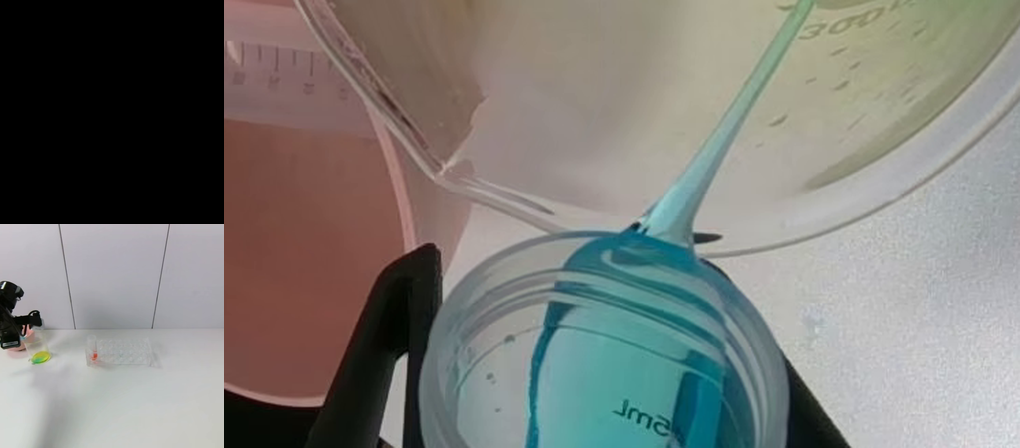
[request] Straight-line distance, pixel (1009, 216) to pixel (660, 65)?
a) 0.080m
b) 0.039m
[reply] a
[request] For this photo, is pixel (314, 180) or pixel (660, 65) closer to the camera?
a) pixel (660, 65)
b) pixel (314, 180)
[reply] a
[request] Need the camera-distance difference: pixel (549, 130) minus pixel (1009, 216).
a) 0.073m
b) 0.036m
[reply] b
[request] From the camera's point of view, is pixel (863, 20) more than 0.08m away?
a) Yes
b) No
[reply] a
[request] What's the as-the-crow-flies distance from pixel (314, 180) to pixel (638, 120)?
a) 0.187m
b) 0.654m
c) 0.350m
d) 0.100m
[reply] d
